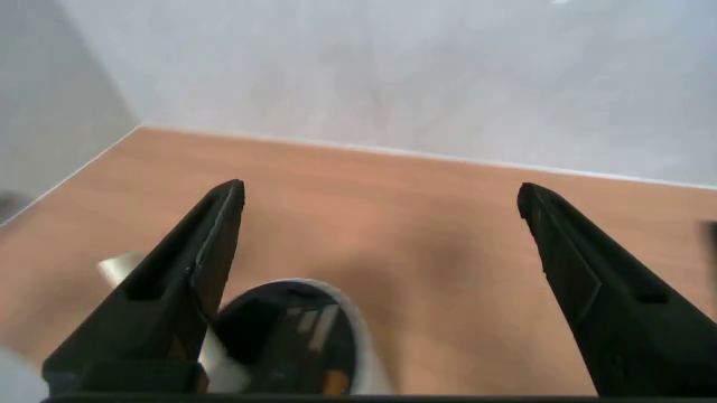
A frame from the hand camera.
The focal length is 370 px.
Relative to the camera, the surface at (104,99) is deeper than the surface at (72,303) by 312mm.
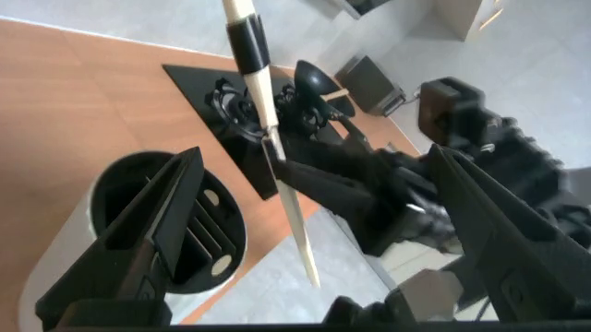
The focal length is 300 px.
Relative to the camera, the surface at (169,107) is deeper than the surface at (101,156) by 152mm.
